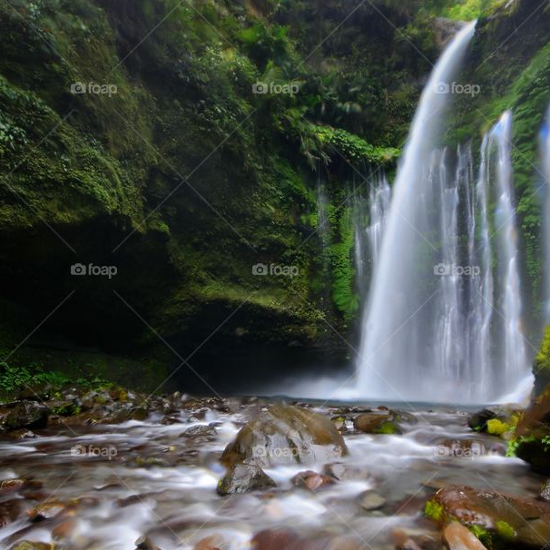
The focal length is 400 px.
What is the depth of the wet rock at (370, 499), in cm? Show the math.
Edge pixels: (357, 500), (386, 500)
Actual size ≈ 24.5 cm
Apparent size = 386 − 357 = 29 px
Depth = focal length × actual size / apparent size = 400 × 24.5 / 29 = 337.9 cm
